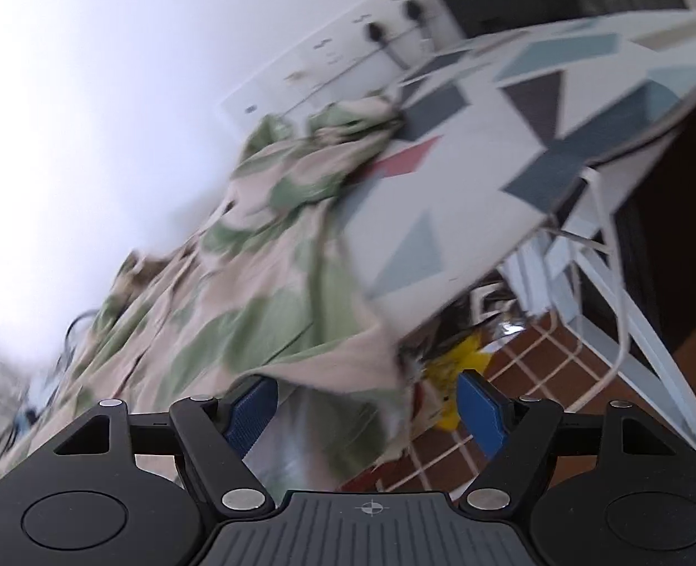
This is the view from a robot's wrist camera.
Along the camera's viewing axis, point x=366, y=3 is 66.6 centimetres out.
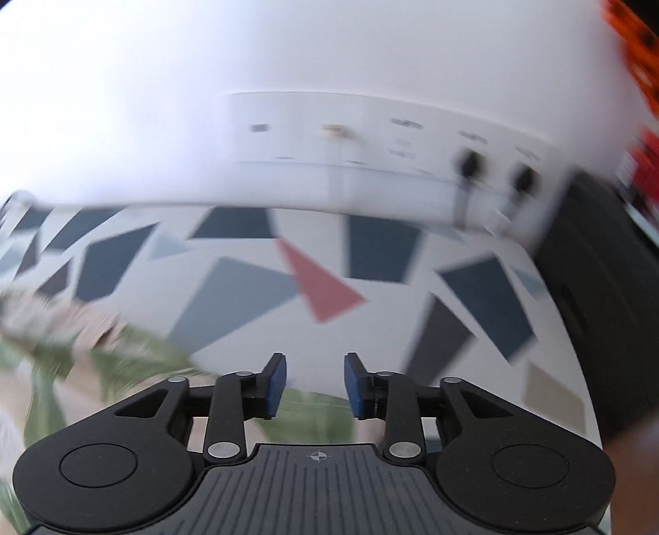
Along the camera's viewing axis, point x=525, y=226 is 37.8 centimetres out.
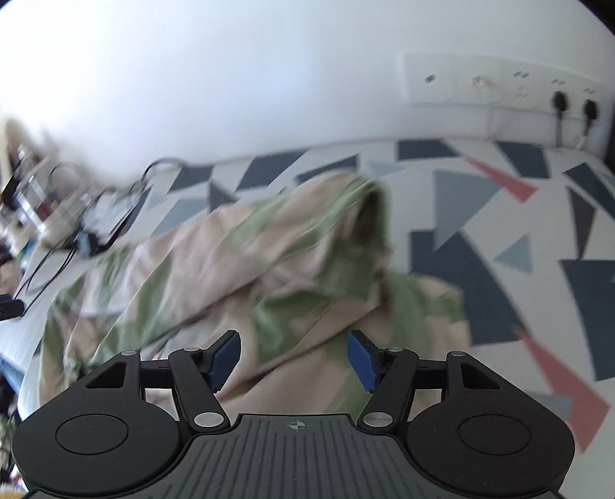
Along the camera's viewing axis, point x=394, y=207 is 33.4 centimetres out.
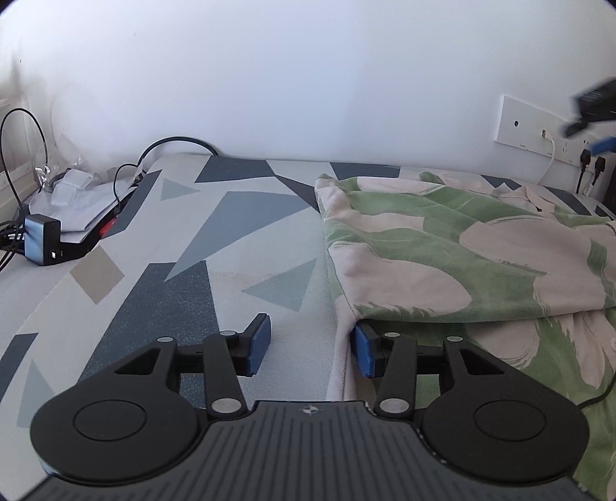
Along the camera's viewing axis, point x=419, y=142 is 43.9 centimetres out.
